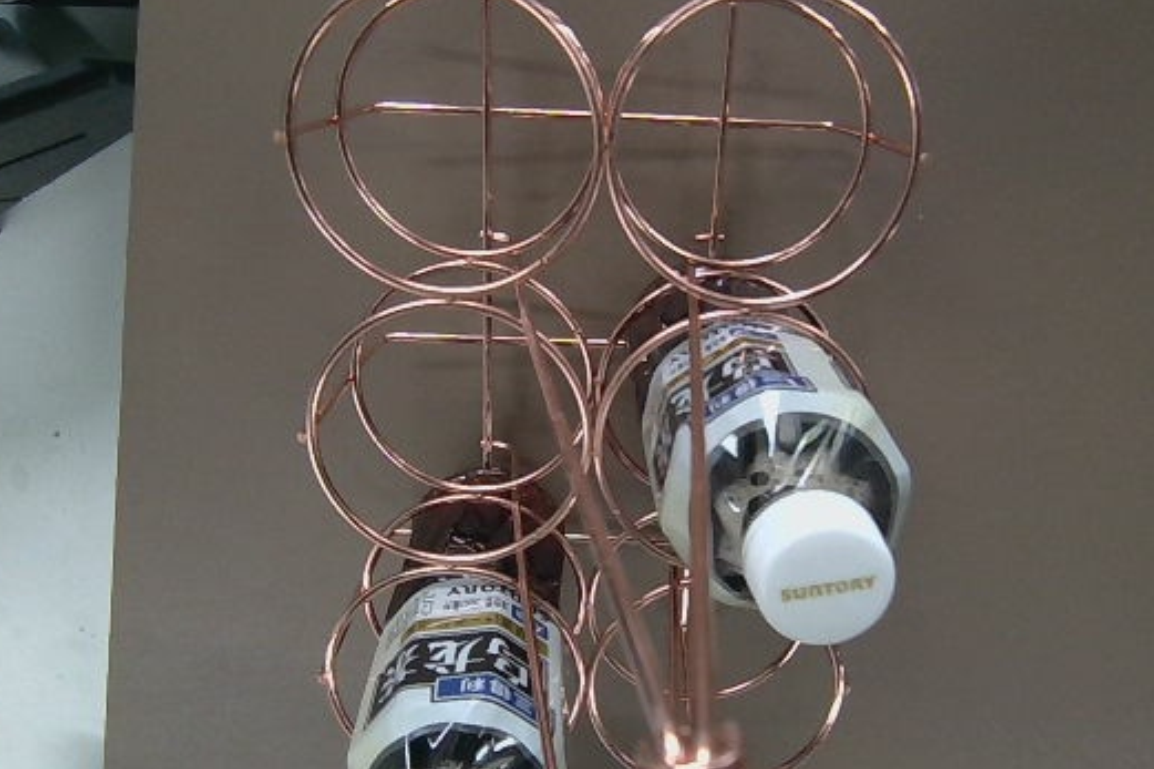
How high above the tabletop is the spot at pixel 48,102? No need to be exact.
~2 cm
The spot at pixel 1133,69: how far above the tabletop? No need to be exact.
~0 cm
